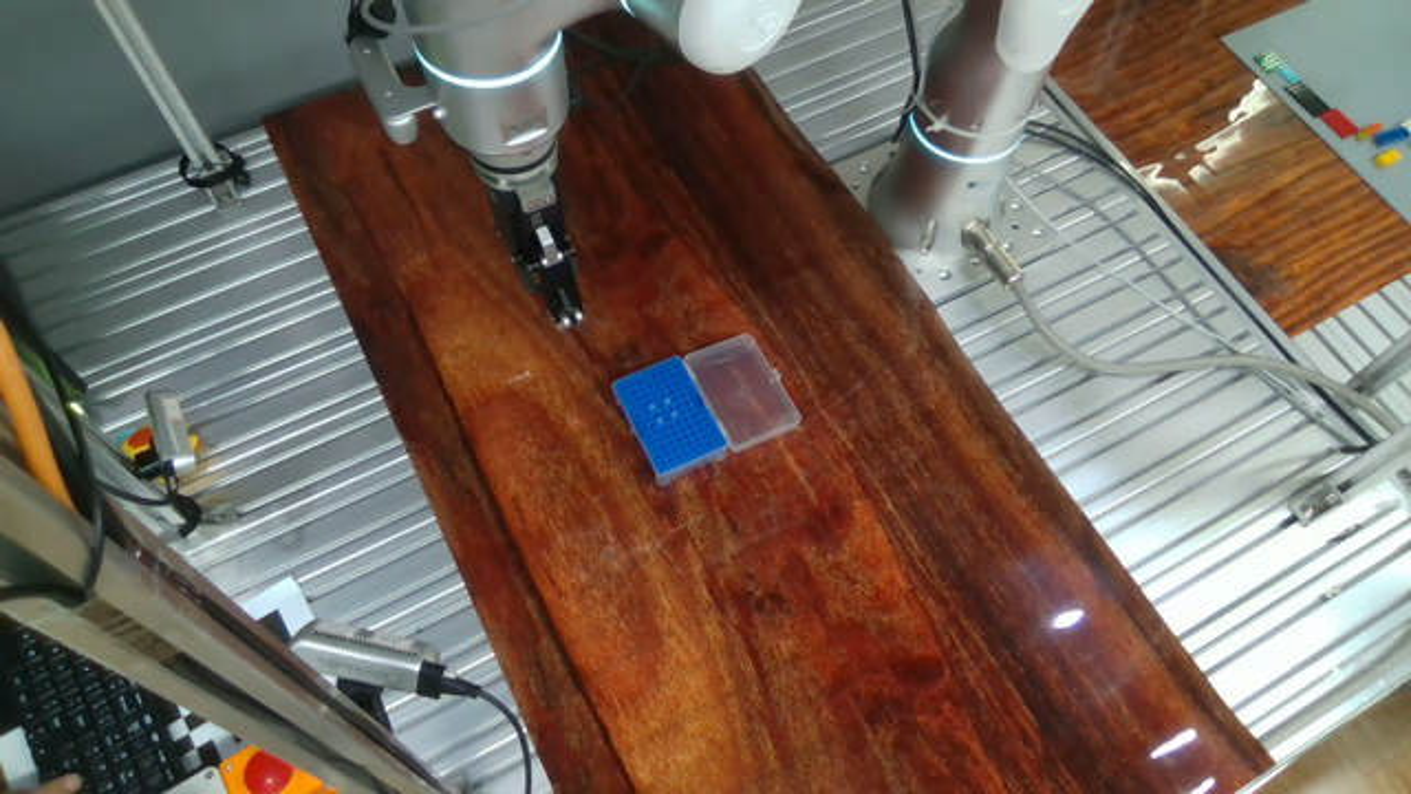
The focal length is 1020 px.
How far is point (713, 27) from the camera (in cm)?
61.7
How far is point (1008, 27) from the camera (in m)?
0.91
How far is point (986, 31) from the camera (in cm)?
93.6
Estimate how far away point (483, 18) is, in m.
0.63
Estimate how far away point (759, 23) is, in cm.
63.7
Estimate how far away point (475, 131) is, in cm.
72.0
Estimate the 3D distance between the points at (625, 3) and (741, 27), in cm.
8.6
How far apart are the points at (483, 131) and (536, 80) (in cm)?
5.5
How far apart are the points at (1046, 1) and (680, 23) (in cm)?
41.8
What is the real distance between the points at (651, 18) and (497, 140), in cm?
15.2
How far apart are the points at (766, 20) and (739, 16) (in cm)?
2.9
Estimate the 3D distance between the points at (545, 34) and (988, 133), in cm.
54.2
